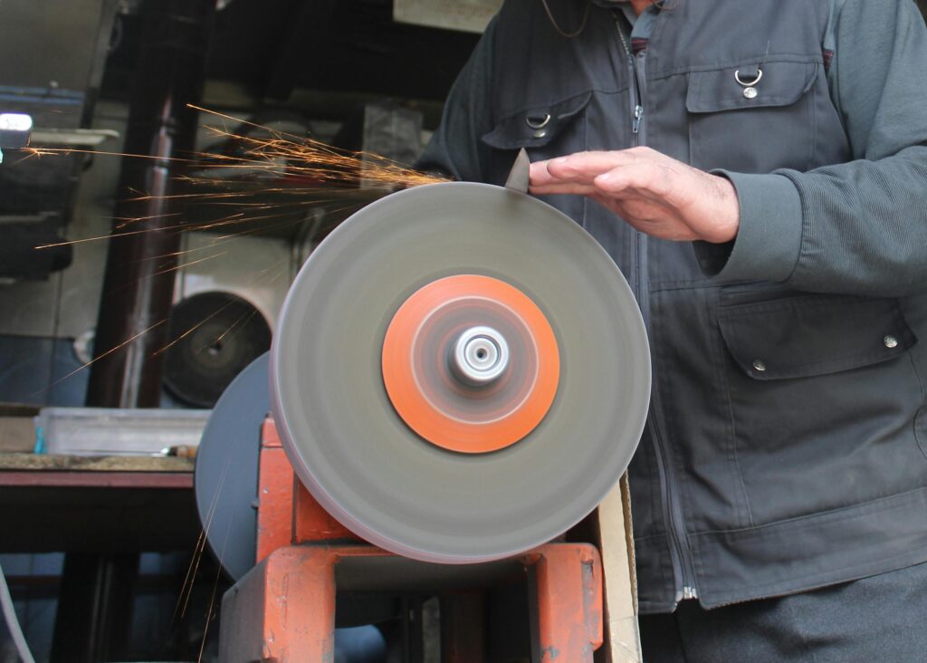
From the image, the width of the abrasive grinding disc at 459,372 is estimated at 0.31 meters.
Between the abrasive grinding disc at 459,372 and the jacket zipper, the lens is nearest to the abrasive grinding disc.
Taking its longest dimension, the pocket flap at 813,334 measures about 0.17 meters.
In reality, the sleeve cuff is 0.10 meters wide.
